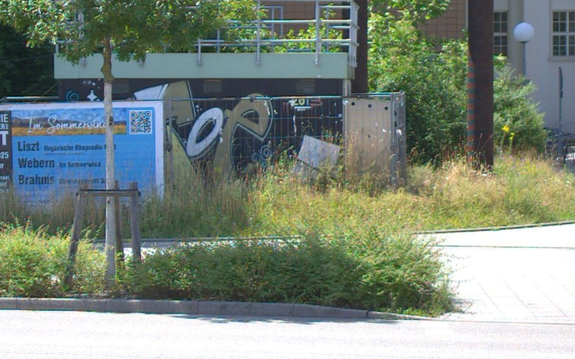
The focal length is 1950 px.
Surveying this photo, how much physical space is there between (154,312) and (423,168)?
14.2m

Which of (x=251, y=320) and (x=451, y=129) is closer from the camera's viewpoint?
(x=251, y=320)

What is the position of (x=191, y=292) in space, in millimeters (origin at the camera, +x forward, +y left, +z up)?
(20466, 1008, -1180)

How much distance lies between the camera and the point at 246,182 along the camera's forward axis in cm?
2919

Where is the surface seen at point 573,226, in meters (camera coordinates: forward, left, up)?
(29.77, -4.34, -0.71)

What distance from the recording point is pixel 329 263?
20.0 meters

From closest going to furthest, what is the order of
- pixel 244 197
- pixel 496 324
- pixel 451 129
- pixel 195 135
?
pixel 496 324 → pixel 244 197 → pixel 195 135 → pixel 451 129

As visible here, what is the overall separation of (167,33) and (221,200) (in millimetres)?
8433

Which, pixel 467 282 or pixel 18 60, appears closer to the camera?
pixel 467 282

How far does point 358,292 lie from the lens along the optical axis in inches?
777

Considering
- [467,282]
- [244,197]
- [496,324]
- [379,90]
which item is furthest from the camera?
[379,90]

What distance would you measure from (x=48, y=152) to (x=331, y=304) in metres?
11.5

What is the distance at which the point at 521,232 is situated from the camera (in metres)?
28.7

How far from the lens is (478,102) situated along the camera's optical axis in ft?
134

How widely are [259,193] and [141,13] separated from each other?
9268 mm

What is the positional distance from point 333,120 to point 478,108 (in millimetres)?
10487

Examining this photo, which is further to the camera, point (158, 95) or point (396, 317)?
point (158, 95)

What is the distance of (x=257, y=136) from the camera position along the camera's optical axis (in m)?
31.2

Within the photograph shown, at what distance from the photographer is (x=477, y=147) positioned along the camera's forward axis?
41.1 m

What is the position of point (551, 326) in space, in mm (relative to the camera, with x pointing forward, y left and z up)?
(19027, -2568, -1415)

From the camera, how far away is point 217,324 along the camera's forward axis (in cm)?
1903

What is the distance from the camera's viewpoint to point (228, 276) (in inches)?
791

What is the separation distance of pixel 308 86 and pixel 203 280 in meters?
11.2
